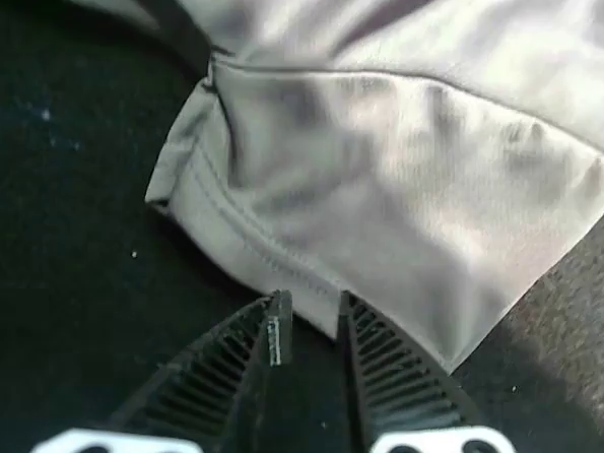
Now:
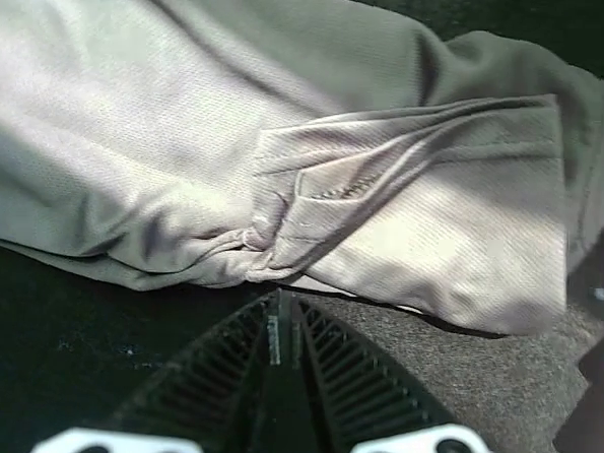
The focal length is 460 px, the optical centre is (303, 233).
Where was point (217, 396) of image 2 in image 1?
on the gripper
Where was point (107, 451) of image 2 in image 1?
on the gripper
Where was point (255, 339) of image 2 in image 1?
on the gripper
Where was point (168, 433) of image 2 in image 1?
on the gripper
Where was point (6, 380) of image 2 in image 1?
out of view
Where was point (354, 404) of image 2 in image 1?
on the gripper
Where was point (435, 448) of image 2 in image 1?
on the gripper
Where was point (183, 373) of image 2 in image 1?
on the gripper
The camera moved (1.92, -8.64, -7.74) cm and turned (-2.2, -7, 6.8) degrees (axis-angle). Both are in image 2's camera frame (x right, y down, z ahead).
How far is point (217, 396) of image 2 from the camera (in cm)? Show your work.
Match in image 1: it moves with the camera, so can't triangulate
Depth ≈ 9.2 cm
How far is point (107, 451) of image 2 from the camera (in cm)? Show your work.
Match in image 1: it moves with the camera, so can't triangulate
Depth ≈ 7.4 cm
